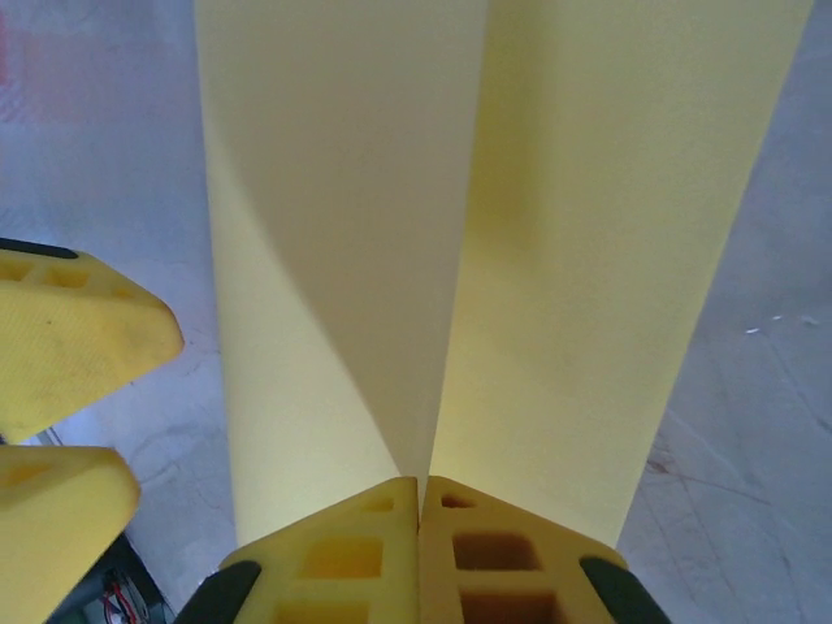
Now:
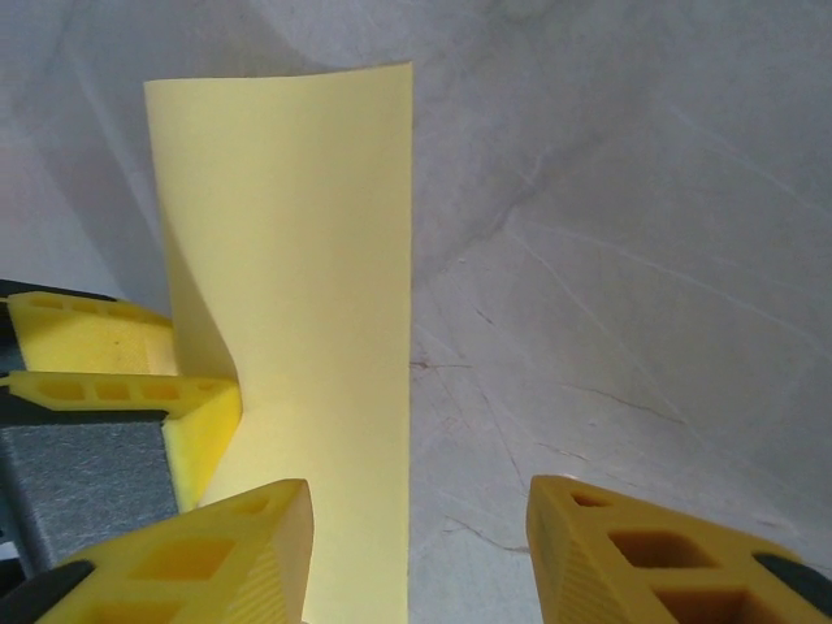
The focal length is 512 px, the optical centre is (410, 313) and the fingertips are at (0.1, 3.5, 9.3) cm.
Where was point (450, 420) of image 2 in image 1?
[691, 562]
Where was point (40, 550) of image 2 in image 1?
out of view
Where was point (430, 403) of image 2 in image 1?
[657, 525]
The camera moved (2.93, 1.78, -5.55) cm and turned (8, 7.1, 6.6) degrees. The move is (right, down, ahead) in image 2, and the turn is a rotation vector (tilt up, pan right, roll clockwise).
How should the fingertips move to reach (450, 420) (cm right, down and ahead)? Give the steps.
Match in image 1: (691, 562)
Lens distortion: small
Without the rotation = (691, 562) rotated by (-8, -7.1, -6.6) degrees = (661, 606)
Disparity in x = 661 - 450 = 211 px
Pixels from centre = 661 - 410 = 251 px
Depth = (focal length * move right - pixels from centre * move ahead) / disparity = (512 * 2.93 - 251 * (-5.55)) / 211 = (1500.16 - (-1393.05)) / 211 = 2893.21 / 211 = 13.7 cm
Right of the camera = (x - centre x) * depth / focal length = (450 - 410) * 13.7 / 512 = 1.1 cm
Down from the camera = (y - centre y) * depth / focal length = (420 - 313) * 13.7 / 512 = 2.9 cm
From the fingertips = (right, down, depth) - fingertips = (1.1, 2.9, 13.7) - (0.1, 3.5, 9.3) = (1.0, -0.6, 4.4) cm
Between the fingers? no
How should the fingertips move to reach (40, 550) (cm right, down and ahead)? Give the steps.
Match in image 1: out of view, so can't triangulate
Depth ~ 12.2 cm
Right of the camera = (x - centre x) * depth / focal length = (40 - 410) * 12.2 / 512 = -8.8 cm
Down from the camera = (y - centre y) * depth / focal length = (550 - 313) * 12.2 / 512 = 5.6 cm
From the fingertips = (right, down, depth) - fingertips = (-8.8, 5.6, 12.2) - (0.1, 3.5, 9.3) = (-8.9, 2.1, 2.9) cm
Between the fingers? no
